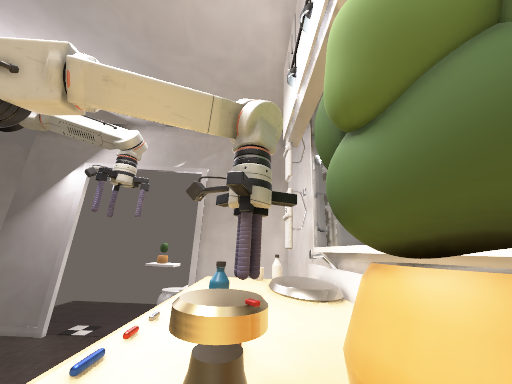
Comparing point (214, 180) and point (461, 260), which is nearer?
point (461, 260)

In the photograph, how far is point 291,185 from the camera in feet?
9.022

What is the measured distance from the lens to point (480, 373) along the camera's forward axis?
0.097 m

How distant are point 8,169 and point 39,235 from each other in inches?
95.07

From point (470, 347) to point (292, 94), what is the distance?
4.935ft

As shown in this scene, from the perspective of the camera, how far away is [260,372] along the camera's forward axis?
35.5 cm

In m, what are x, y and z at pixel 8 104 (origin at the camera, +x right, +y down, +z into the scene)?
(-0.336, -0.119, 0.280)

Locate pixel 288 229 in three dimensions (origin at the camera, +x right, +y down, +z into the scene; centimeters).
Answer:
(23.6, 27.3, 150.2)

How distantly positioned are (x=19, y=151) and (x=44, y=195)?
229.0 cm

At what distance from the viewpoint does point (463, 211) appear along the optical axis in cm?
13.0

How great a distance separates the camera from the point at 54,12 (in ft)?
5.535

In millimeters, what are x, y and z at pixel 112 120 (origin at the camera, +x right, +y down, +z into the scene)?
(-2171, -1082, 3124)

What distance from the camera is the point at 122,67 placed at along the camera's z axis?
218.2 centimetres

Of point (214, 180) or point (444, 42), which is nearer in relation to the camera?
point (444, 42)

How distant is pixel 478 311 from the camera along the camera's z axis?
0.352ft

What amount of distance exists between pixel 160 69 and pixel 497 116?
8.792 ft

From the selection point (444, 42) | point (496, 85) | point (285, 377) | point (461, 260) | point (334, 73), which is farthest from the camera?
point (461, 260)

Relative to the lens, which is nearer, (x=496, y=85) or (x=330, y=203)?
(x=496, y=85)

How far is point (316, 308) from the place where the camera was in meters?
0.785

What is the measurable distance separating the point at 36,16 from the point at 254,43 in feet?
5.997

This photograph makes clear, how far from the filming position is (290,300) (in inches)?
35.26

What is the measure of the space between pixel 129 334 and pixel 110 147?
0.576 metres

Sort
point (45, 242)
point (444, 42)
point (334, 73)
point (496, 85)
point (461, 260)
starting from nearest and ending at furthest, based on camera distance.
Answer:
point (496, 85), point (444, 42), point (334, 73), point (461, 260), point (45, 242)
